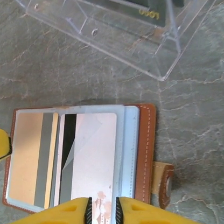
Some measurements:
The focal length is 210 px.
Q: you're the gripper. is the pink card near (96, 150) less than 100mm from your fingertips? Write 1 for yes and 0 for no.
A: 1
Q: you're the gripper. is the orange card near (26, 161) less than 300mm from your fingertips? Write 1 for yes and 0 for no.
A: 1
